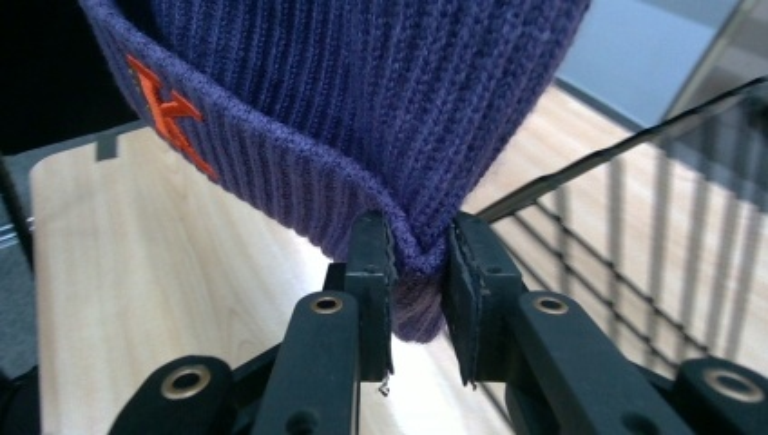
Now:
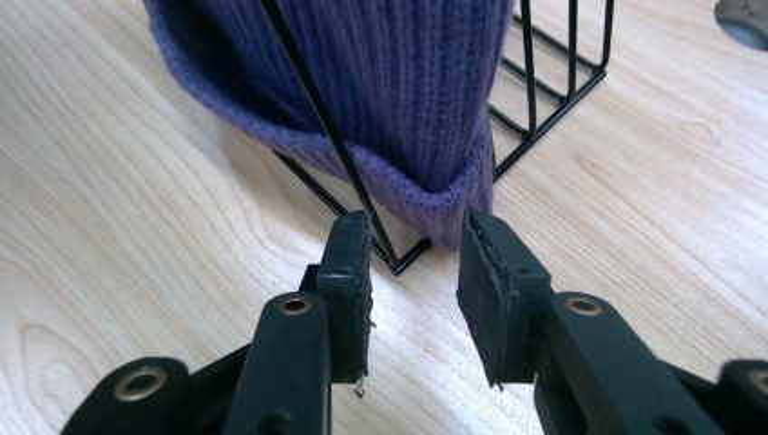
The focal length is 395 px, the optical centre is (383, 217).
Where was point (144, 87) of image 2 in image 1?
hidden
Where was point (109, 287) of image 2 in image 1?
out of view
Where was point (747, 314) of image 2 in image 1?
out of view
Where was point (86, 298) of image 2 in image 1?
out of view
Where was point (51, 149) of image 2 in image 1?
hidden
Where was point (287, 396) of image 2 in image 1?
on the gripper
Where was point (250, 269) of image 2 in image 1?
out of view
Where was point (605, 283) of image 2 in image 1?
out of view
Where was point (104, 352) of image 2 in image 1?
out of view
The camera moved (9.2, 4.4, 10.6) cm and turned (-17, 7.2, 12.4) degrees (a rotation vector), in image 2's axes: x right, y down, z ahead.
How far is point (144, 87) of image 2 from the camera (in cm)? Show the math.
Match in image 1: hidden, so can't triangulate
Depth by eye ≈ 21.0 cm
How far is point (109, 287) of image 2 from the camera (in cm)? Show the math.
Match in image 1: out of view, so can't triangulate
Depth by eye ≈ 16.5 cm
